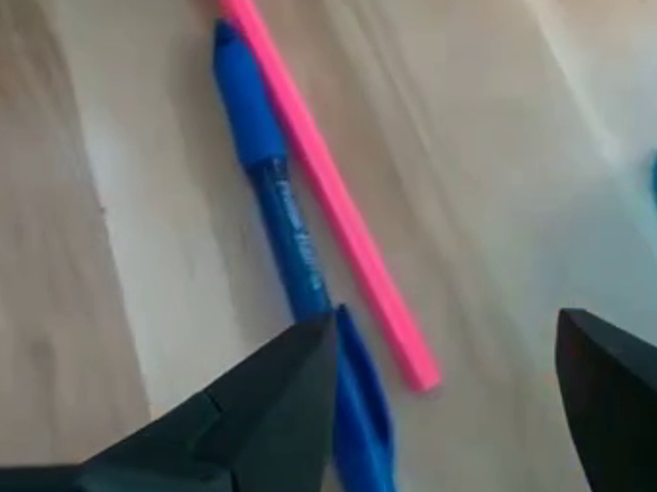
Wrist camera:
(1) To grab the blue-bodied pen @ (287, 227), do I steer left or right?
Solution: left
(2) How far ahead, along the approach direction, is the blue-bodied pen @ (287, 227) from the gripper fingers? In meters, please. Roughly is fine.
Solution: 0.04
